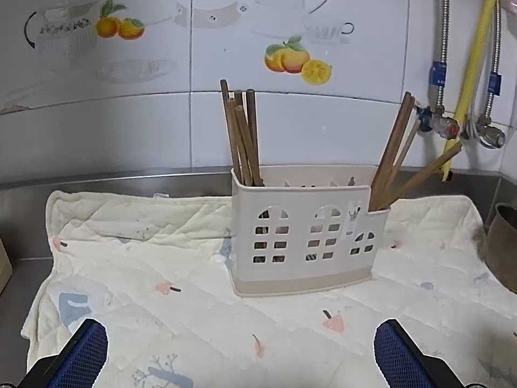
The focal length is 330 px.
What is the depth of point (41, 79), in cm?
36.0
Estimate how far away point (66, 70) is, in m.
0.364
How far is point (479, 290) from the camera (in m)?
0.399
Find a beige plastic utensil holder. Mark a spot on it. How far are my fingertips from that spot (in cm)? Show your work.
Where the fingertips would meet: at (239, 315), depth ≈ 13.1 cm
Beige plastic utensil holder: at (305, 231), depth ≈ 36.3 cm
Forward = object depth − fingertip depth = 36.3 − 13.1 = 23.2 cm
Right of the fingertips ≈ 7.1 cm
Down from the fingertips ≈ -3.1 cm
Distance = √(forward² + right² + down²) = √(23.2² + 7.1² + (-3.1)²) = 24.5 cm
